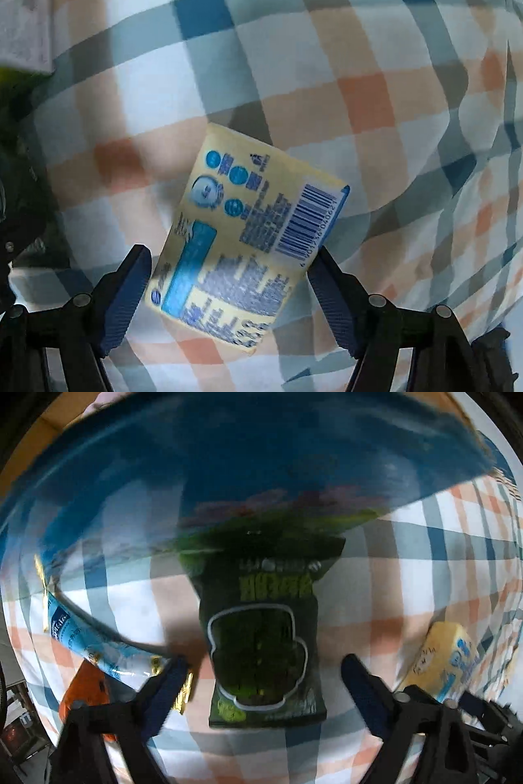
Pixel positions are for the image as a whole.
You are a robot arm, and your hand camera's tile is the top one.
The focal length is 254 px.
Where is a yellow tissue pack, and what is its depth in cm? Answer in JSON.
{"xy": [242, 232], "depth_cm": 9.9}
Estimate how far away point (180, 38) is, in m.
0.123
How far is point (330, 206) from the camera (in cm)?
9.5
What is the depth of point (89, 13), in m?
0.121
